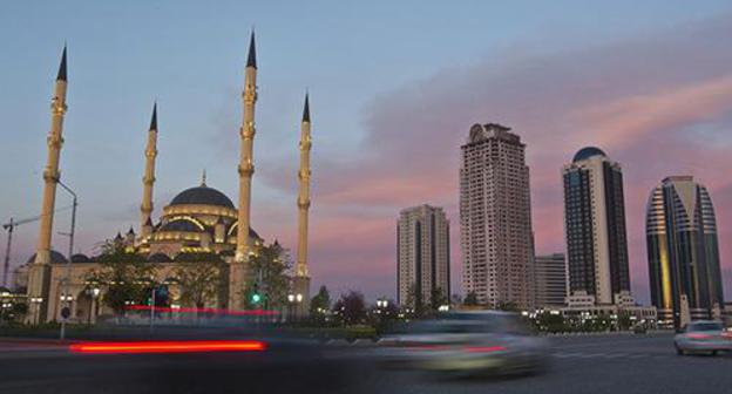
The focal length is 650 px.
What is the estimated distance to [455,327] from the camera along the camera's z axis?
13172 mm

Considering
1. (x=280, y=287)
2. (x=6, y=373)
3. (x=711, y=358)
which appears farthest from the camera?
(x=280, y=287)

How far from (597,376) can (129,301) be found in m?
54.8

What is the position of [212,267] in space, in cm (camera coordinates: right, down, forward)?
(-1811, 839, 7700)

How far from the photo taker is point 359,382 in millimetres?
8836

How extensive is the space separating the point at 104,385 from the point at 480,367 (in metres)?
8.20

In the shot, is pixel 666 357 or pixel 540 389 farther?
pixel 666 357

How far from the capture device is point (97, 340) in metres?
7.31

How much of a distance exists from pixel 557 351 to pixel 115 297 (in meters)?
45.4

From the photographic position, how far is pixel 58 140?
75.6 metres

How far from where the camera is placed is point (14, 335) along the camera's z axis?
1802 inches

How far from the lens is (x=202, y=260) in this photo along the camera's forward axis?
7769 cm

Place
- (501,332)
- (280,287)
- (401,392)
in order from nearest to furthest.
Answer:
(401,392), (501,332), (280,287)

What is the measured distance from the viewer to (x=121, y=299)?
61.2 meters

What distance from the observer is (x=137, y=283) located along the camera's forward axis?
212 feet

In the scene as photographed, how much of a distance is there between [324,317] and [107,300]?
22941mm

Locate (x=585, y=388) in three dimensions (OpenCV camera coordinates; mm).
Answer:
(4144, 3613, 12266)

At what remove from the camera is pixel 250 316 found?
342 inches

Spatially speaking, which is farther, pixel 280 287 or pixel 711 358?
pixel 280 287

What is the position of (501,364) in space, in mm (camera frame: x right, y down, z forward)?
(2831, 3492, 13602)

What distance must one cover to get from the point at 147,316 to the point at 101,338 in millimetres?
2603

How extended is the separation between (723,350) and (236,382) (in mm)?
20553

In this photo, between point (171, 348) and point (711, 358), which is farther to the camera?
point (711, 358)
